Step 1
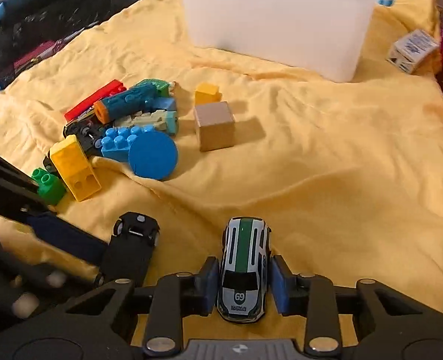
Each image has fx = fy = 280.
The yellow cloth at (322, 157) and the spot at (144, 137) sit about 143 mm from each other.
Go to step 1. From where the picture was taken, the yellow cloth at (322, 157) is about 217 mm away.
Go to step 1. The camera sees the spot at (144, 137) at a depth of 208 mm.
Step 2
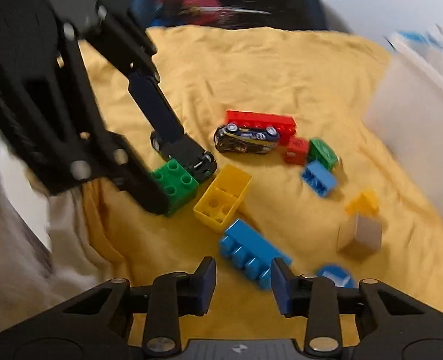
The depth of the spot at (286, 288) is 98 mm.
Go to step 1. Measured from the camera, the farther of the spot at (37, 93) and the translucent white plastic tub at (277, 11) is the spot at (37, 93).
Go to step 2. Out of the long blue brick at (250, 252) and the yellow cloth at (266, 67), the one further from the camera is the yellow cloth.
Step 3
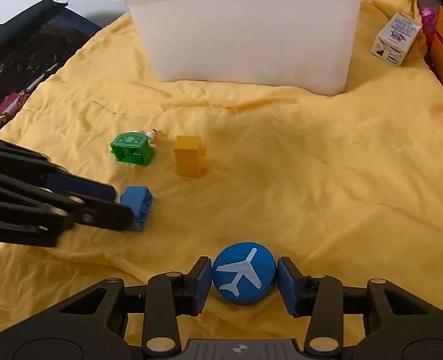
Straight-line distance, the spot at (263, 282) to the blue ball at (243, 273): 12 mm.
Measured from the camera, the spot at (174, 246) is 188 mm away.
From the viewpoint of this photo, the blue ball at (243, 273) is 139 mm away.
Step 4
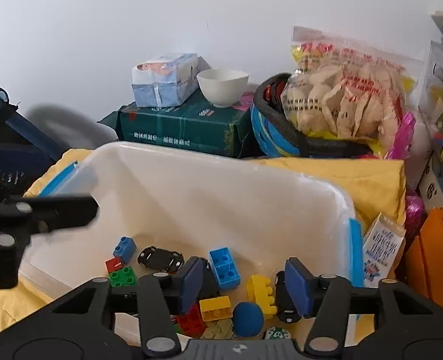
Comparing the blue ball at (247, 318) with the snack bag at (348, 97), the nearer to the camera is the blue ball.
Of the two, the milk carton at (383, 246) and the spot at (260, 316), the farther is the milk carton at (383, 246).
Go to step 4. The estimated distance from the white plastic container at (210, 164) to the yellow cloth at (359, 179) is 206 mm.
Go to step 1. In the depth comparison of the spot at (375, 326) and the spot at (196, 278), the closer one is the spot at (375, 326).
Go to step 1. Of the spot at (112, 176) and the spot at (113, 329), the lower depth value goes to the spot at (113, 329).
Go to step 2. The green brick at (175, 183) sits 207 mm from the camera.
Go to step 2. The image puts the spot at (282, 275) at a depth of 105 mm.
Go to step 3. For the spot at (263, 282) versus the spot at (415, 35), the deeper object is the spot at (415, 35).
